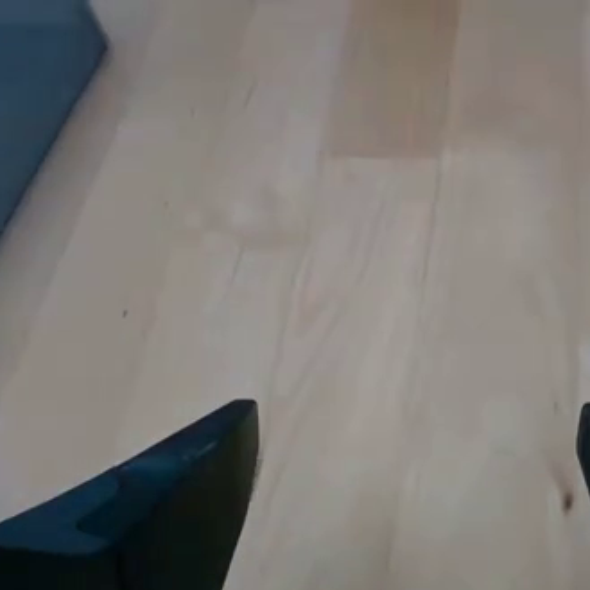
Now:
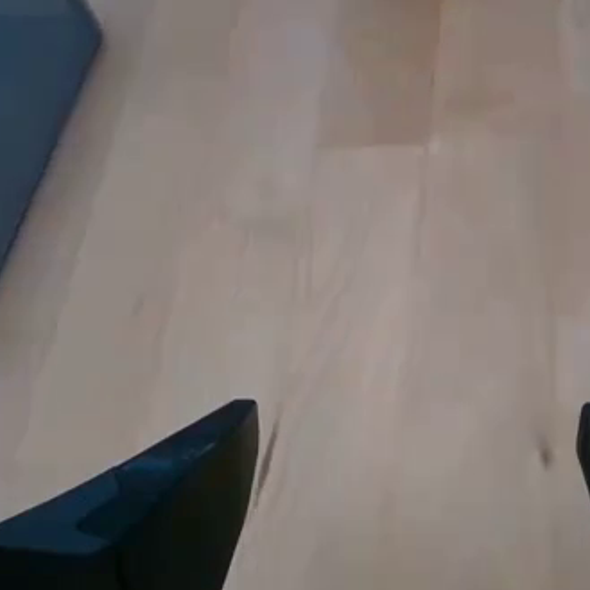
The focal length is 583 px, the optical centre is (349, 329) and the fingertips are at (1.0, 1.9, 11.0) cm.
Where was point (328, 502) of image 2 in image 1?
[322, 522]
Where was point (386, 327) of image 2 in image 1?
[390, 340]
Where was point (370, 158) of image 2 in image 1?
[377, 169]
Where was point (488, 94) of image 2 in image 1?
[505, 105]
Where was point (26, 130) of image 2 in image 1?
[18, 132]
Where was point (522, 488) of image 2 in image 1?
[533, 516]
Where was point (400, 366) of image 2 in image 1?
[404, 382]
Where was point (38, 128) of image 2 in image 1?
[32, 131]
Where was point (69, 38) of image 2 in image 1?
[73, 45]
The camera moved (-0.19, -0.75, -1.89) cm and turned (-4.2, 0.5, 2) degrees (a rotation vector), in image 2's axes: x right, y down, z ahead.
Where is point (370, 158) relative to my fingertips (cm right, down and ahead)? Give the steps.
Match in image 1: (377, 169)
Lens distortion: small
Without the rotation = (377, 169) rotated by (4.2, -0.5, -2) degrees = (366, 121)
Disparity in y = 121 − 158 = -37 px
Pixels from centre = 121 − 329 = -208 px
Depth = (focal length × move down − pixels from centre × move ahead) / disparity = (583 × (-0.75) − (-208) × (-1.89)) / (-37) = (-437.25 − 393.12) / (-37) = -830.37 / (-37) = 22.4 cm
Right of the camera = (x − centre x) × depth / focal length = (370 − 349) × 22.4 / 583 = 0.8 cm
Down from the camera = (y − centre y) × depth / focal length = (158 − 329) × 22.4 / 583 = -6.6 cm
From the fingertips = (right, down, depth) − fingertips = (0.8, -6.6, 22.4) − (1.0, 1.9, 11.0) = (-0.2, -8.5, 11.4) cm
Would the fingertips close on that exact spot? no
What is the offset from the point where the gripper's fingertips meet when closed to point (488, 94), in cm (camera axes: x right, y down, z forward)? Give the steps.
Match in image 1: (505, 105)
Lens distortion: small
Without the rotation = (505, 105) rotated by (4.2, -0.5, -2) degrees = (496, 50)
Disparity in y = 50 − 94 = -44 px
Pixels from centre = 50 − 329 = -279 px
Depth = (focal length × move down − pixels from centre × move ahead) / disparity = (583 × (-0.75) − (-279) × (-1.89)) / (-44) = (-437.25 − 527.31) / (-44) = -964.56 / (-44) = 21.9 cm
Right of the camera = (x − centre x) × depth / focal length = (488 − 349) × 21.9 / 583 = 5.2 cm
Down from the camera = (y − centre y) × depth / focal length = (94 − 329) × 21.9 / 583 = -8.8 cm
From the fingertips = (right, down, depth) − fingertips = (5.2, -8.8, 21.9) − (1.0, 1.9, 11.0) = (4.2, -10.7, 10.9) cm
Would the fingertips close on that exact spot? no
